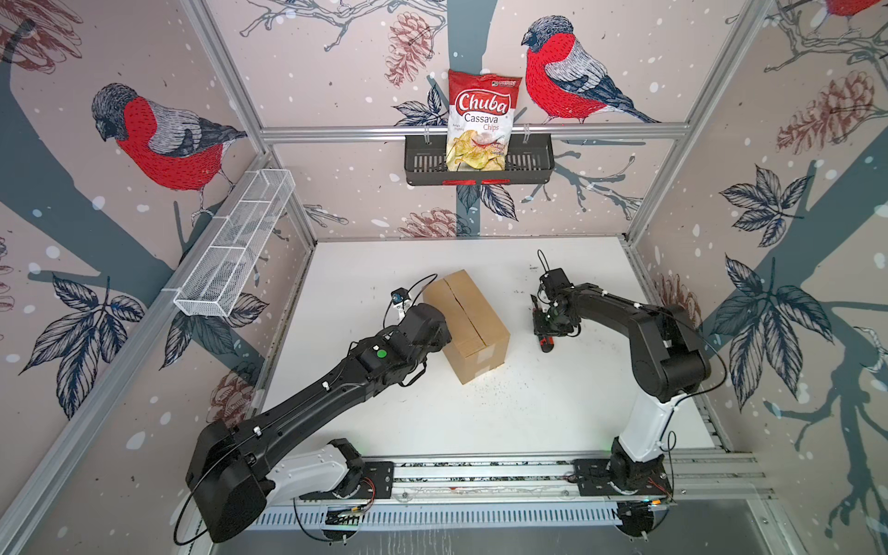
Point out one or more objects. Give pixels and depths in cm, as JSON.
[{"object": "Chuba cassava chips bag", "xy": [471, 148], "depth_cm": 89.0}, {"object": "aluminium base rail", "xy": [487, 480], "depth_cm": 75.6}]
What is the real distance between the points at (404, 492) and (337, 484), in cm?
17.3
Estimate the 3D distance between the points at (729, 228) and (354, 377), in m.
0.905
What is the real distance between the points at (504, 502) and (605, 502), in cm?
21.4
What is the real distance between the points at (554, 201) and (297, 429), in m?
1.018
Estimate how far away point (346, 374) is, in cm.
50.8
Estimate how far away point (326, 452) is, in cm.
62.1
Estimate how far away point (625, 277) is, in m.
1.128
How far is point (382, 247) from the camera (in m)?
1.257
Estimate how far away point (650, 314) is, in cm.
55.3
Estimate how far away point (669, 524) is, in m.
0.696
